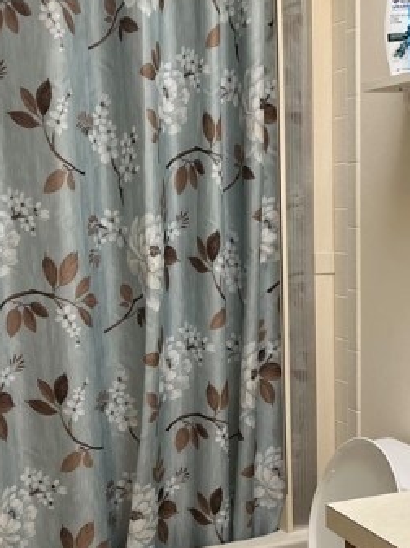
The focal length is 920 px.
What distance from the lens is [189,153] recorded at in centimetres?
237

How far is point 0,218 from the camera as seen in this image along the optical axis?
87.2 inches

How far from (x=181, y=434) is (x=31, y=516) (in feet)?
1.42

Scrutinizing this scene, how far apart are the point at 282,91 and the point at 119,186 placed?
0.47 metres

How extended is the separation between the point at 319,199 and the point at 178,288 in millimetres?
456

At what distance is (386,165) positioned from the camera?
224 cm

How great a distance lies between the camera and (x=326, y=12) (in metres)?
2.45

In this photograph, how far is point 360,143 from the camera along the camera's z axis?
2.36 m

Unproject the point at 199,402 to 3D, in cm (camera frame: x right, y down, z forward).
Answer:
(-1, 34, 242)

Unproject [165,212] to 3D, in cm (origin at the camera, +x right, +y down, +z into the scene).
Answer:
(-10, -15, 235)

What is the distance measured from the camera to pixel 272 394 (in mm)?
2463

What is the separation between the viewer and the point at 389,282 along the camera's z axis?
88.8 inches

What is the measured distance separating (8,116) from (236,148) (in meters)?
0.58

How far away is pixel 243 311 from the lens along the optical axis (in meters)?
2.45

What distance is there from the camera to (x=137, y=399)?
2.38m

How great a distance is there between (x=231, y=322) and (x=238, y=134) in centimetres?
49

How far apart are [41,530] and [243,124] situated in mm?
1162

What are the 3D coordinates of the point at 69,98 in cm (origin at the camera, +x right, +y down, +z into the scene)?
(-32, -41, 224)
